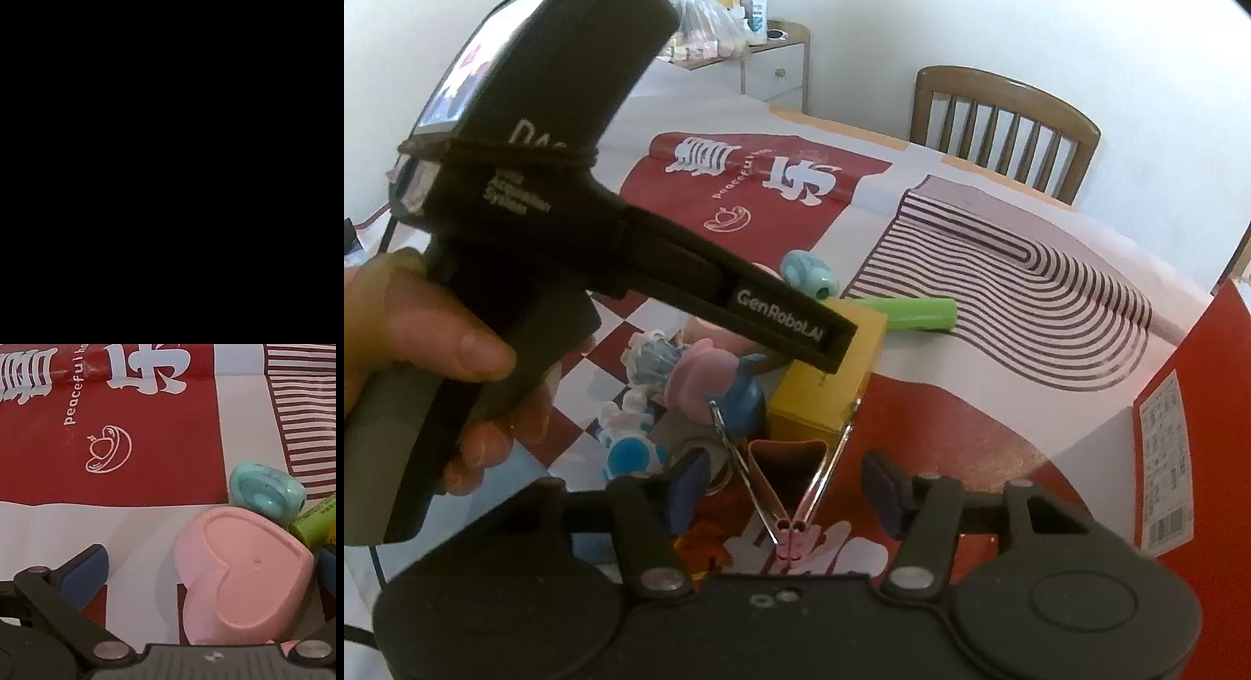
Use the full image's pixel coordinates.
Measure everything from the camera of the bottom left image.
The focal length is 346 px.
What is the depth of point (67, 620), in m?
0.068
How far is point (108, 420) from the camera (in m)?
0.212
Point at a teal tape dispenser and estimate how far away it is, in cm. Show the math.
Position in the image: (265, 491)
Opposite edges: (229, 476), (302, 508)
Size in pixels = sqrt((302 - 229)^2 + (508 - 476)^2) = 80 px
Actual size: about 3.9 cm
Depth = focal length * actual size / size in pixels = 346 * 3.9 / 80 = 16.9 cm
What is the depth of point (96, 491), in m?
0.180
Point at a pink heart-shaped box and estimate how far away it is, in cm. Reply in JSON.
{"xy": [245, 578], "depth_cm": 13.5}
